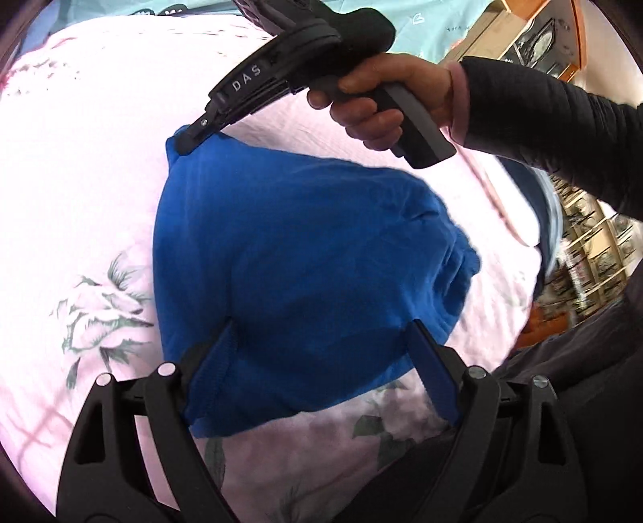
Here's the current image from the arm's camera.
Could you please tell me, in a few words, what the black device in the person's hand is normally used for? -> Gripping and picking up objects
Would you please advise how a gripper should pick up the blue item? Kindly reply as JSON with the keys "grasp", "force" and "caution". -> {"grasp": "pinch a fold or edge of the fabric", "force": "gentle but firm", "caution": "avoid catching the bedding underneath"}
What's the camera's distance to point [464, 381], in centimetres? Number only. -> 6
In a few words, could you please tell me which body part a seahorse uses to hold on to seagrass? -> Its tail
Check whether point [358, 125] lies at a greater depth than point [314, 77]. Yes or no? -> Yes.
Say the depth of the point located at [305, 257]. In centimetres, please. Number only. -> 12
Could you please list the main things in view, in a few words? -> Blue cloth, floral bedding, black grippers, a person's hand
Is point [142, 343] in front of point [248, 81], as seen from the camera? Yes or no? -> Yes.
